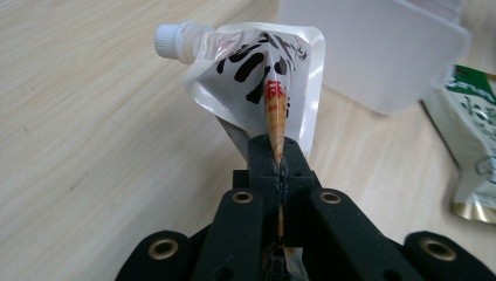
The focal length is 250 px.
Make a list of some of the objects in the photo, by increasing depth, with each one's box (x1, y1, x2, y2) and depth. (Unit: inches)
- translucent plastic container: [277, 0, 470, 115], 6.8 in
- green white packet: [425, 66, 496, 224], 8.8 in

